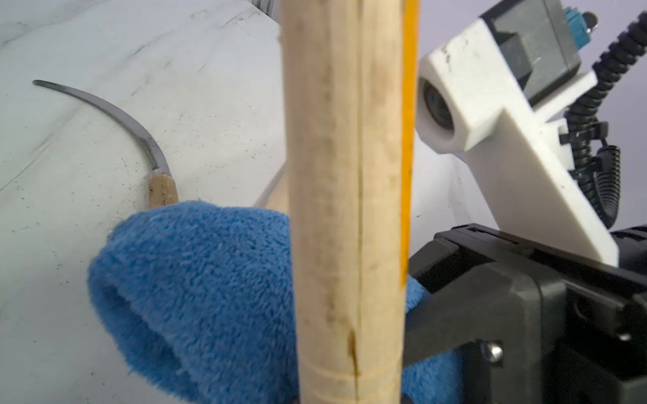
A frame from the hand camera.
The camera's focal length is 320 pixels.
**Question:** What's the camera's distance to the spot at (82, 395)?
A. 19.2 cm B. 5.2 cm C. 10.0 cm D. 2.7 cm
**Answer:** A

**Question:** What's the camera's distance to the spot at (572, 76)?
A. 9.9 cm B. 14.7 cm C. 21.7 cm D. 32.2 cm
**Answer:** A

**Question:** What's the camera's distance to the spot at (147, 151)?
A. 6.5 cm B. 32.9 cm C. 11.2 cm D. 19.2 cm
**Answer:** B

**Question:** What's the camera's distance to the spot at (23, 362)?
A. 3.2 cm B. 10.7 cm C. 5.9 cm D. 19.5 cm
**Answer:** D

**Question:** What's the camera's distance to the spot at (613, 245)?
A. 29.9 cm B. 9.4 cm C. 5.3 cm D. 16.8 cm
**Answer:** B

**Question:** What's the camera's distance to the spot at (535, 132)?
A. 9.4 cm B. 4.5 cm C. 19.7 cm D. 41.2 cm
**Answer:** A

